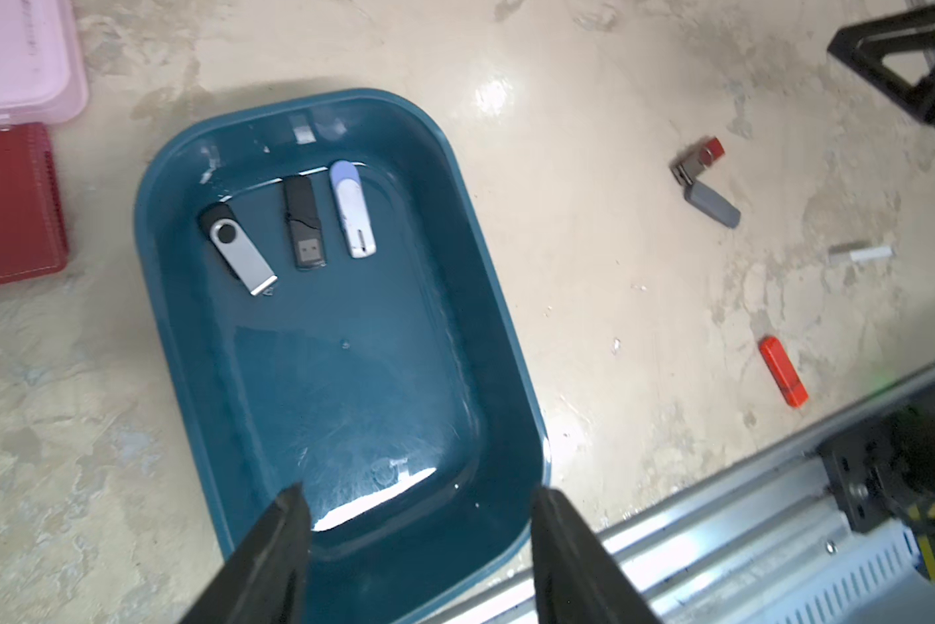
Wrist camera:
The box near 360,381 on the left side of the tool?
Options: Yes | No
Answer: Yes
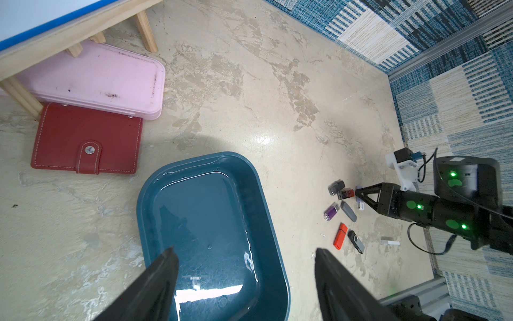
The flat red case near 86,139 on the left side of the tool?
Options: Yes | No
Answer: Yes
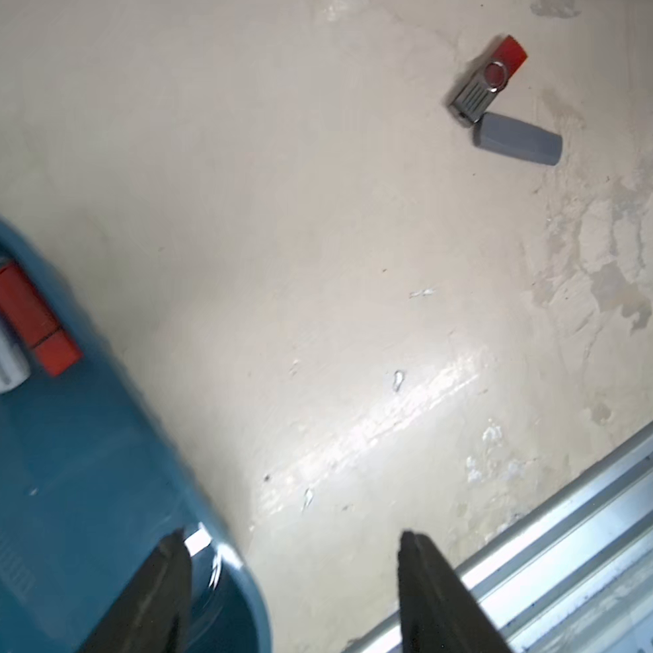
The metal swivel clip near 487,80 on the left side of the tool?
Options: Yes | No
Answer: No
